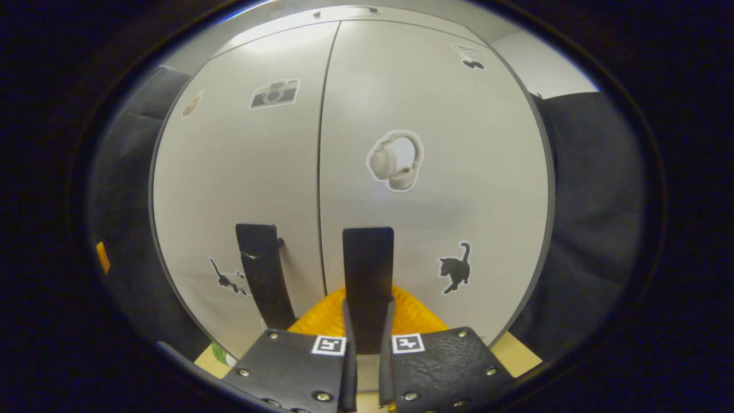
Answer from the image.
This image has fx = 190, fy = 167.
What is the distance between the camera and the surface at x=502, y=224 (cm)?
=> Approximately 13.9 centimeters.
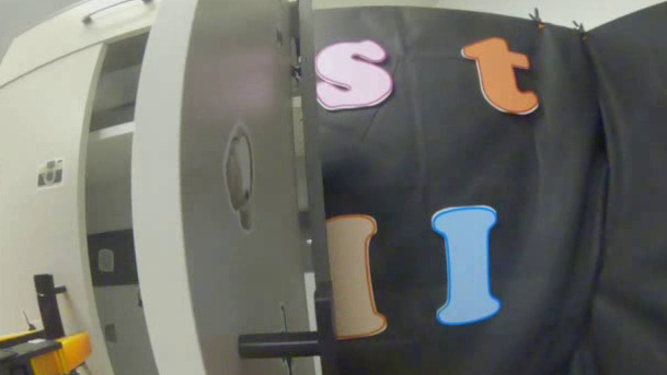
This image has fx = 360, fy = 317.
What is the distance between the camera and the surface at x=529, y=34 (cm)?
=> Approximately 82.3 centimeters.
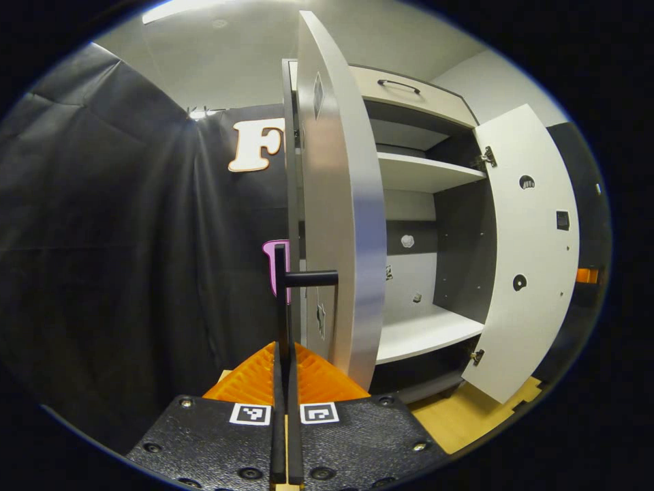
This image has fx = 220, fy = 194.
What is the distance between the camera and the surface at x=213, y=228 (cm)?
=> Approximately 25.7 centimeters.
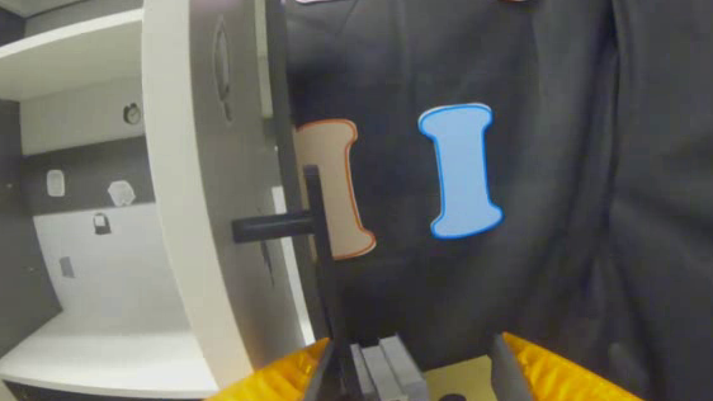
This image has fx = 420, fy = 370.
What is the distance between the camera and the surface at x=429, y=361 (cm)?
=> Approximately 76.2 centimeters.
